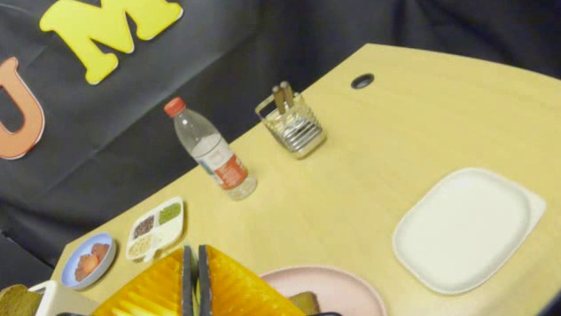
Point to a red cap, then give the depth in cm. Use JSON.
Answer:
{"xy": [175, 107], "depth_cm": 42.6}

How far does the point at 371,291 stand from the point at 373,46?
28.34 inches

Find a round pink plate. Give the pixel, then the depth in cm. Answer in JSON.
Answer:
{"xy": [354, 304], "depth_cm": 25.1}

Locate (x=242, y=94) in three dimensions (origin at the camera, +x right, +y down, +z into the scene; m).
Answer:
(-0.110, -0.215, 0.825)

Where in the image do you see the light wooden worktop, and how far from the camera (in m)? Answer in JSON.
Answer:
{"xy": [385, 152], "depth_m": 0.430}

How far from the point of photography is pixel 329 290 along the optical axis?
0.28m

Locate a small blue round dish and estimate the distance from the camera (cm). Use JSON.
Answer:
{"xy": [89, 261], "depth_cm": 52.9}

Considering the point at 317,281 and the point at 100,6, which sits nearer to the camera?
the point at 317,281

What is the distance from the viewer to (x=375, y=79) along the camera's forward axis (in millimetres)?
604

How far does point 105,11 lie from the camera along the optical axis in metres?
0.58

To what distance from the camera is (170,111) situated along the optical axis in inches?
16.82

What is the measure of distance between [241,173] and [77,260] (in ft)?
1.76

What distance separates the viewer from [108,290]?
1.490ft

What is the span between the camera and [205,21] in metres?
0.69

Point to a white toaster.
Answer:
(42, 315)

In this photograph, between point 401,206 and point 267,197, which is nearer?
point 401,206

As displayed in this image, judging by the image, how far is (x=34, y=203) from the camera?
0.68 meters

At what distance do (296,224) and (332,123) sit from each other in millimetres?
257

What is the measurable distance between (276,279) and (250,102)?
2.113ft

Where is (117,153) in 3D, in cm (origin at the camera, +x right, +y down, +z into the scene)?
(-47.8, -0.6, 75.0)

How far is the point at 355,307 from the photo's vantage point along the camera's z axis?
247 mm

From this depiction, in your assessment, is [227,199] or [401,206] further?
[227,199]
